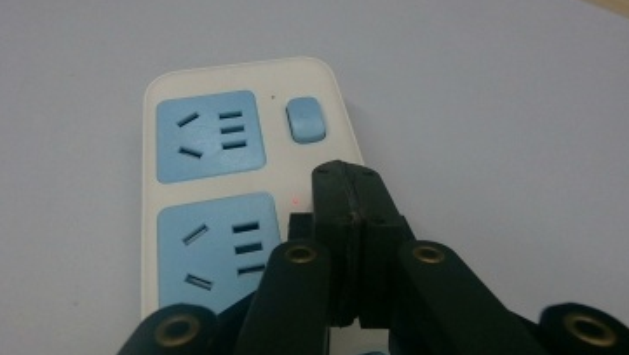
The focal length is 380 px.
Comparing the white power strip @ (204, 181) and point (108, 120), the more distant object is point (108, 120).
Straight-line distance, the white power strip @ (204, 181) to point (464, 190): 10.1 cm.
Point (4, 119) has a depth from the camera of 15.9 cm.
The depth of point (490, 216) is 14.8 cm.
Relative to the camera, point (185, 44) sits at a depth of 18.7 cm.
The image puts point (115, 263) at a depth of 13.1 cm.
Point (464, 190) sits 15.3 cm from the camera.
